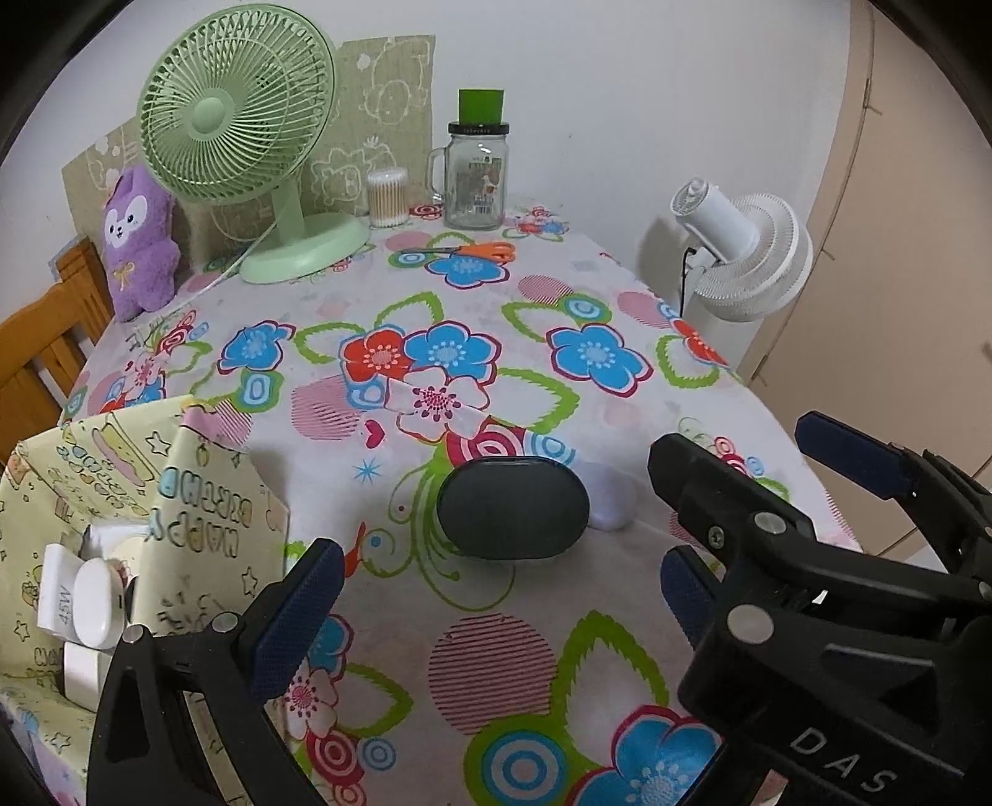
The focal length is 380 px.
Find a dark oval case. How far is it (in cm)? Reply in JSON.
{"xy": [513, 509], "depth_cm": 18.0}
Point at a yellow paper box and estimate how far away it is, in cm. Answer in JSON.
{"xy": [186, 515], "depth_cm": 9.3}
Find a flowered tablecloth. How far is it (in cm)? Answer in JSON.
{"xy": [496, 651], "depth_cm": 15.3}
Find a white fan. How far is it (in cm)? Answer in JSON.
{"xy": [744, 255], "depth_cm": 52.4}
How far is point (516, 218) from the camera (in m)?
0.466
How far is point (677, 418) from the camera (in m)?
0.248
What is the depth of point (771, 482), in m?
0.217
